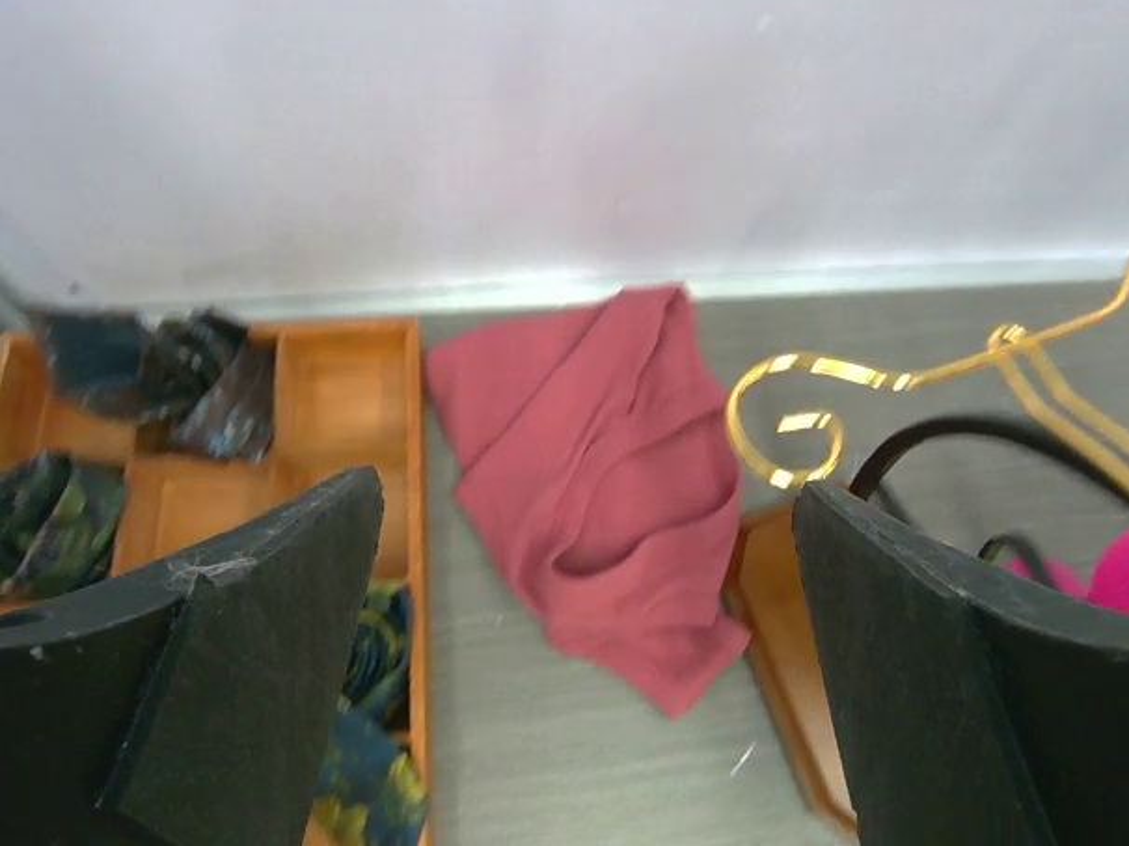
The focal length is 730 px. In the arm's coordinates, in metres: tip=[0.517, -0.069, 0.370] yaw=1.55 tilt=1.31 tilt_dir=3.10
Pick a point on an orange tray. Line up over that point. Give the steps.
Orange tray: at (349, 375)
Going straight down, the gripper lands at: (535, 655)
Offset right in the image ≈ -0.140 m
Offset up in the image ≈ 0.185 m
Image right, in the arm's axes = (cos(yaw), sin(yaw)) = (cos(1.55), sin(1.55)) = (0.021, 1.000)
Image up, in the arm's axes = (-sin(yaw), cos(yaw)) = (-1.000, 0.021)
Move = offset right × image right + offset up × image up = -0.140 × (0.021, 1.000) + 0.185 × (-1.000, 0.021) = (-0.188, -0.136) m
Goal = tip + move = (0.517, -0.069) + (-0.188, -0.136) = (0.329, -0.205) m
Distance to move = √((-0.188)² + (-0.136)²) = 0.232 m
Already lined up (within 0.02 m)? 0.232 ≥ 0.02, so no
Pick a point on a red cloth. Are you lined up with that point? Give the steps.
Red cloth: at (582, 416)
Going straight down, the gripper lands at: (535, 655)
Offset right in the image ≈ 0.025 m
Offset up in the image ≈ 0.151 m
Image right, in the arm's axes = (cos(yaw), sin(yaw)) = (cos(1.55), sin(1.55)) = (0.021, 1.000)
Image up, in the arm's axes = (-sin(yaw), cos(yaw)) = (-1.000, 0.021)
Move = offset right × image right + offset up × image up = 0.025 × (0.021, 1.000) + 0.151 × (-1.000, 0.021) = (-0.150, 0.028) m
Goal = tip + move = (0.517, -0.069) + (-0.150, 0.028) = (0.367, -0.041) m
Distance to move = √((-0.150)² + 0.028²) = 0.153 m
Lined up (within 0.02 m)? 0.153 ≥ 0.02, so no
